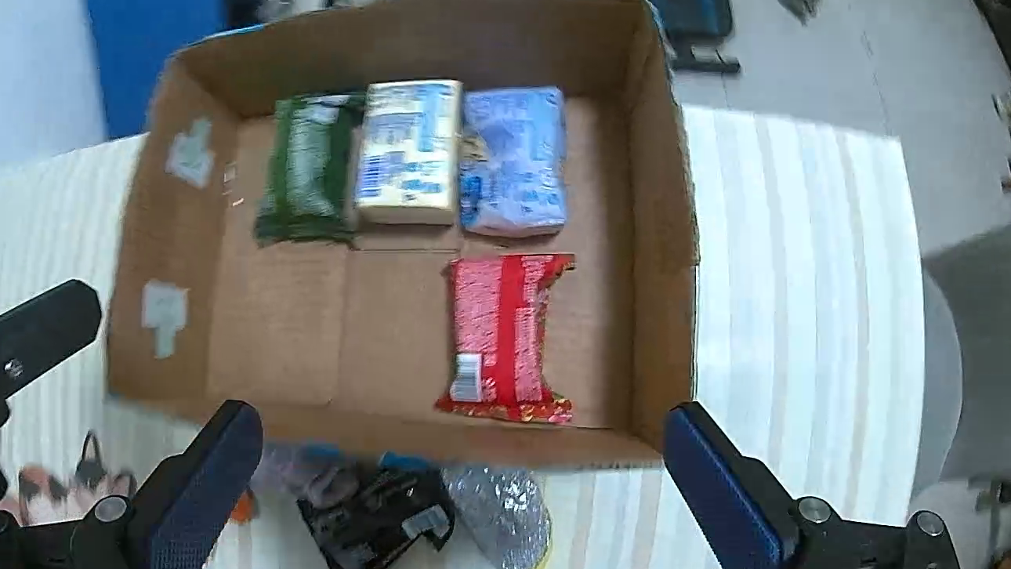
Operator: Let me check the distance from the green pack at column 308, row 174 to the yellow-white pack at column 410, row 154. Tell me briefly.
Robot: Approximately 69 mm.
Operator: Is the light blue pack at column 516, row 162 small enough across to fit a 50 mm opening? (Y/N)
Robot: N.
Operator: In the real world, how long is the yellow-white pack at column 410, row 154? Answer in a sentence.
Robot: My estimate is 96 mm.
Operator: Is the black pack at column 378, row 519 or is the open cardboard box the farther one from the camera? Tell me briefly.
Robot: the black pack
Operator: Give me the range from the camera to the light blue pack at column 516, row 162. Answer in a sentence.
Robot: The camera is 287 mm from the light blue pack at column 516, row 162.
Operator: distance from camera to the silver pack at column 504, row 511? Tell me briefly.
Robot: Roughly 276 mm.
